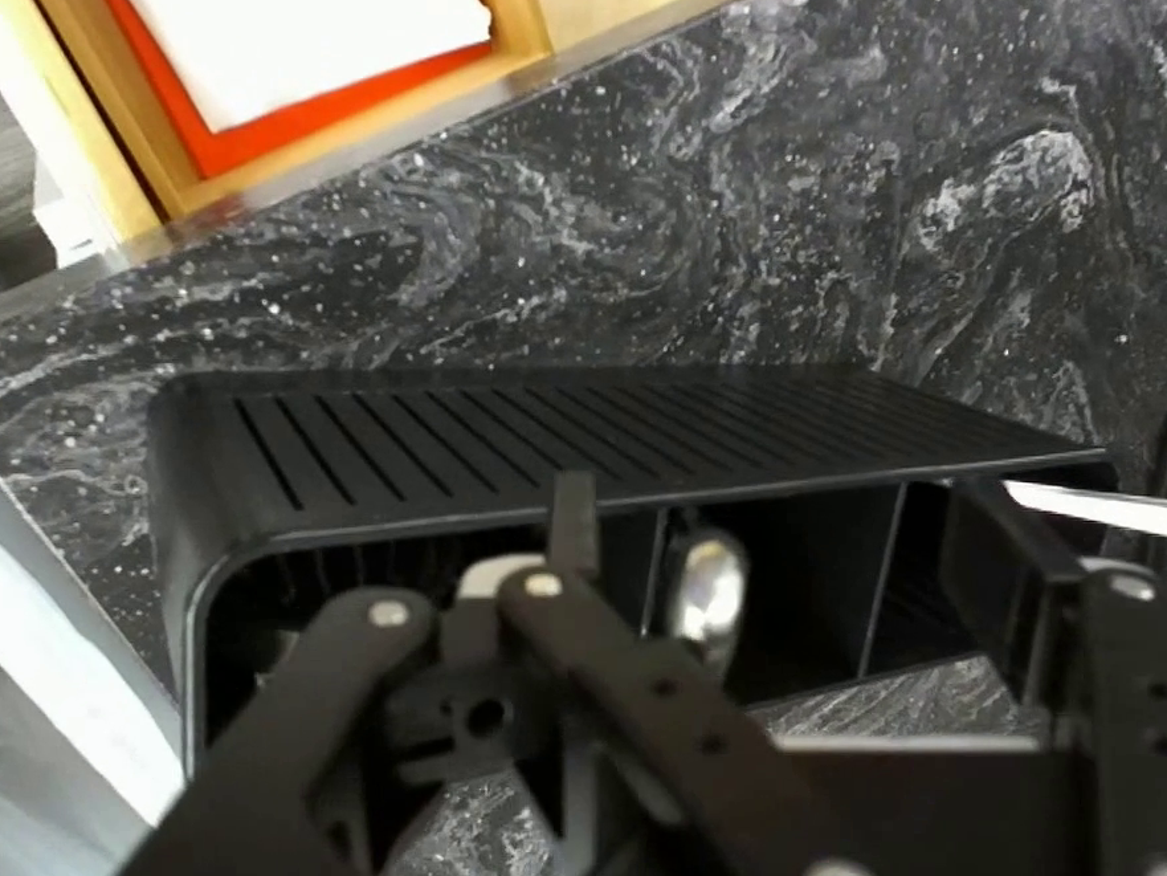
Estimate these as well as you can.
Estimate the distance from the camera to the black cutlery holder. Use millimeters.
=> 192 mm
